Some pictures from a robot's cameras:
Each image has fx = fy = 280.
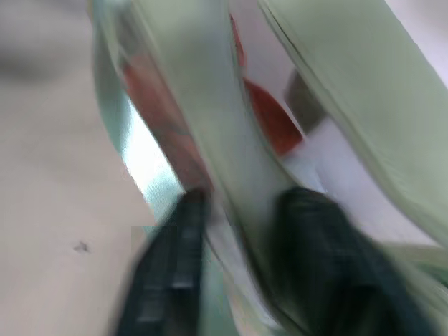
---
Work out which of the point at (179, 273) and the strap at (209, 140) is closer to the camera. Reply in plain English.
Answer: Should be the point at (179, 273).
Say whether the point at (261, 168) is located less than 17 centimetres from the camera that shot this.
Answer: yes
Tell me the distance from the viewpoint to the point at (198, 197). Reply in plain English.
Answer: Approximately 7.8 centimetres.
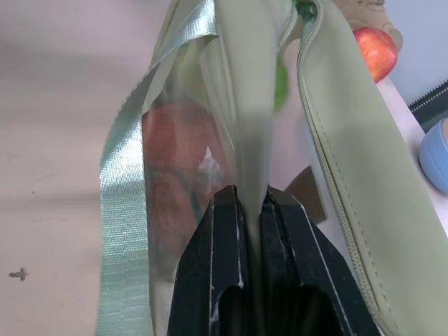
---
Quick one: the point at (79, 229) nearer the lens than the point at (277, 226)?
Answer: no
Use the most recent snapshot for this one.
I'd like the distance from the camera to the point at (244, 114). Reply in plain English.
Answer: It's about 7.8 centimetres away.
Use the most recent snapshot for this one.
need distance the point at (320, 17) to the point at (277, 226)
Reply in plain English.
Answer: It comes to 10.5 centimetres.
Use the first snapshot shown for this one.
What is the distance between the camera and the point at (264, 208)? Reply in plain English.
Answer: Around 8.2 centimetres.
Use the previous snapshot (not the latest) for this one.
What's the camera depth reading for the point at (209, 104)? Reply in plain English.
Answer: Close to 8.8 centimetres.
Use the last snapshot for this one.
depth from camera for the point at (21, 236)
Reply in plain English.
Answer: Close to 16.4 centimetres.
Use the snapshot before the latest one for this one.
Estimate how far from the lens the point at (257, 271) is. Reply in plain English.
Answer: That's 7.9 centimetres.
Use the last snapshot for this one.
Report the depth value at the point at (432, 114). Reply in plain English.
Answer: It's roughly 57.7 centimetres from the lens.
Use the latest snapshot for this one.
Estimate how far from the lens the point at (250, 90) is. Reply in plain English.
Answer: It's roughly 8.1 centimetres from the lens.
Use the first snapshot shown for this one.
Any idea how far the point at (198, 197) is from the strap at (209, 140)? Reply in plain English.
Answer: Close to 1.9 centimetres.
